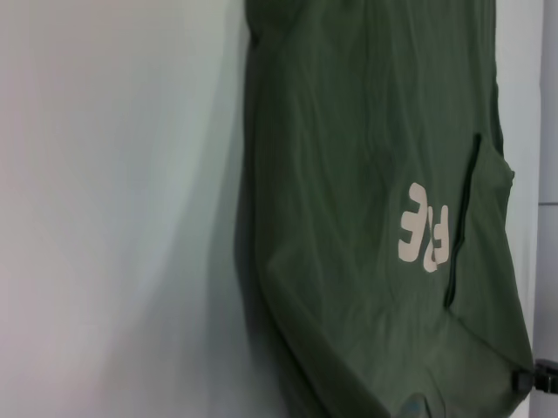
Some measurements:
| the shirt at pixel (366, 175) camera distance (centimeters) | 28.3 |
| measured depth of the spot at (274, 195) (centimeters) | 20.6 |
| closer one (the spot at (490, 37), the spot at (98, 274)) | spot at (98, 274) |
